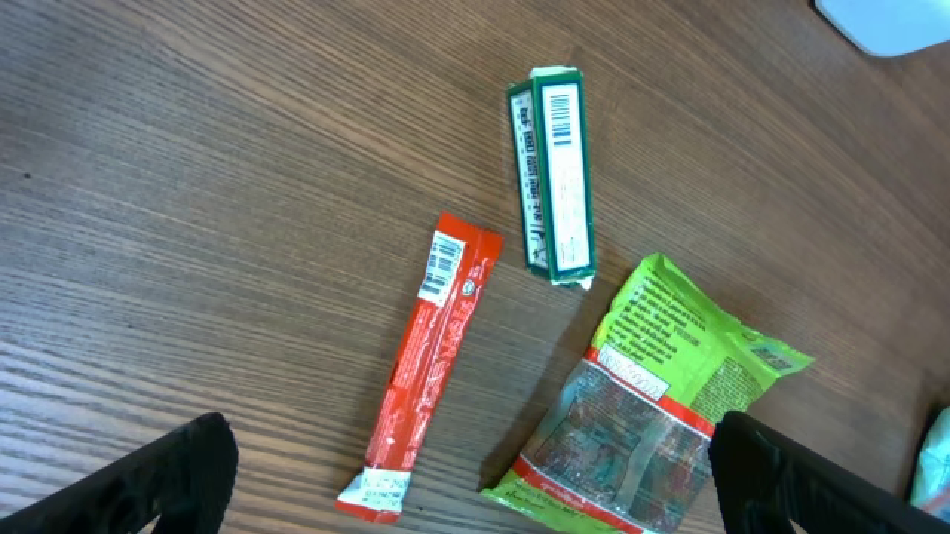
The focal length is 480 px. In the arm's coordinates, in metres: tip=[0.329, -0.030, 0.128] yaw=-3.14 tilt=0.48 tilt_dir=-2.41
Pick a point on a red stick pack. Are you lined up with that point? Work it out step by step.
Red stick pack: at (466, 245)
Going straight down, the gripper lands at: (365, 297)
Error right in the picture ~ 0.050 m
Error up in the picture ~ 0.024 m
Picture right, in the arm's axes = (cos(yaw), sin(yaw)) = (cos(-3.14), sin(-3.14)) = (-1.000, -0.002)
Picture up, in the arm's axes = (-sin(yaw), cos(yaw)) = (0.002, -1.000)
Move = error right * picture right + error up * picture up = 0.050 * (-1.000, -0.002) + 0.024 * (0.002, -1.000) = (-0.050, -0.024) m
Goal = tip + move = (0.329, -0.030) + (-0.050, -0.024) = (0.279, -0.054) m
Distance to move = sqrt((-0.050)**2 + (-0.024)**2) = 0.055 m
Lined up (within 0.02 m)? 0.055 >= 0.02, so no
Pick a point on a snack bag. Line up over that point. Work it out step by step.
Snack bag: at (609, 473)
Going straight down, the gripper lands at: (365, 297)
Error right in the picture ~ 0.131 m
Error up in the picture ~ -0.106 m
Picture right, in the arm's axes = (cos(yaw), sin(yaw)) = (cos(-3.14), sin(-3.14)) = (-1.000, -0.002)
Picture up, in the arm's axes = (-sin(yaw), cos(yaw)) = (0.002, -1.000)
Move = error right * picture right + error up * picture up = 0.131 * (-1.000, -0.002) + (-0.106) * (0.002, -1.000) = (-0.131, 0.106) m
Goal = tip + move = (0.329, -0.030) + (-0.131, 0.106) = (0.198, 0.076) m
Distance to move = sqrt((-0.131)**2 + 0.106**2) = 0.169 m
Lined up before moving (within 0.02 m)? 0.169 >= 0.02, so no
